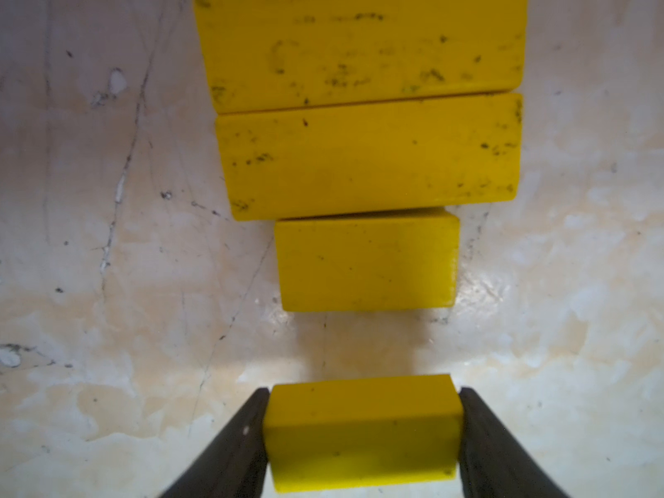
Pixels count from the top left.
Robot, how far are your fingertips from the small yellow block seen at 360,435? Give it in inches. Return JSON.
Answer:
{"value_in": 0.5}
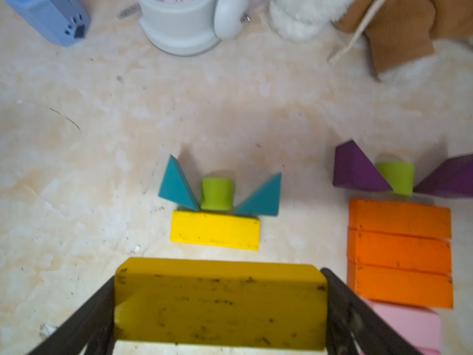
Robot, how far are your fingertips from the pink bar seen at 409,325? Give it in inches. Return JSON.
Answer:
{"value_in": 8.5}
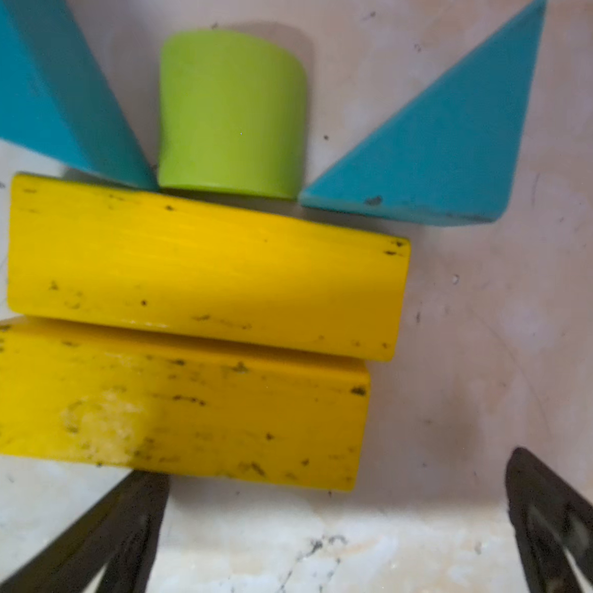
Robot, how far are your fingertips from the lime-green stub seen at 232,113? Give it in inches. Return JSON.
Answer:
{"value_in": 3.6}
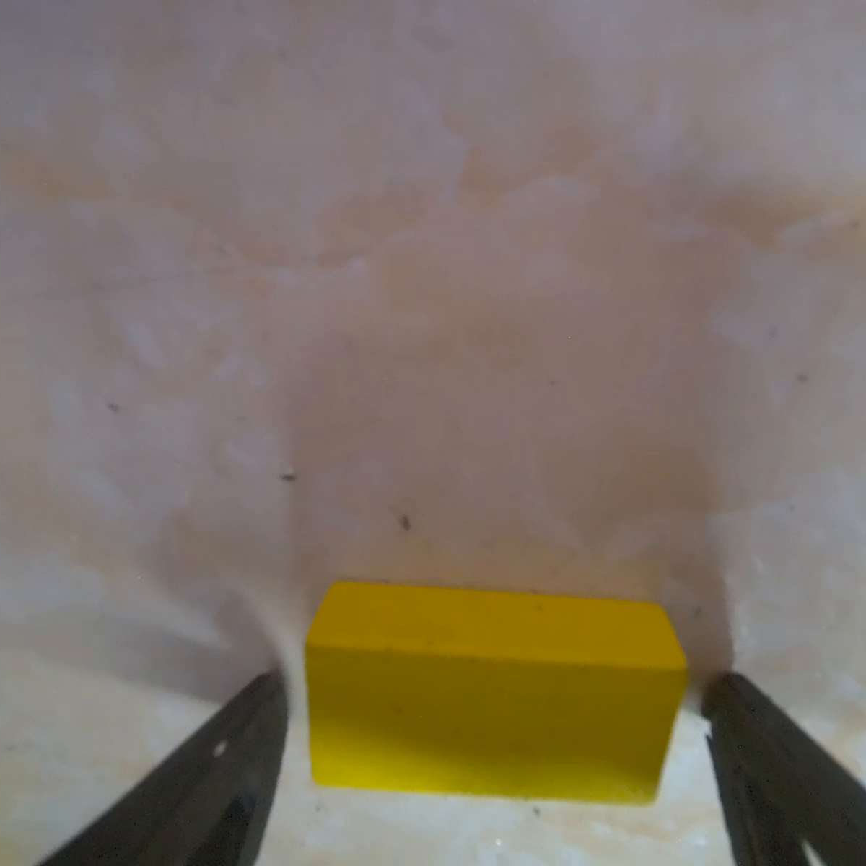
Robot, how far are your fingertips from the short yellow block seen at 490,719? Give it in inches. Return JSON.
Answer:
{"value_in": 0.7}
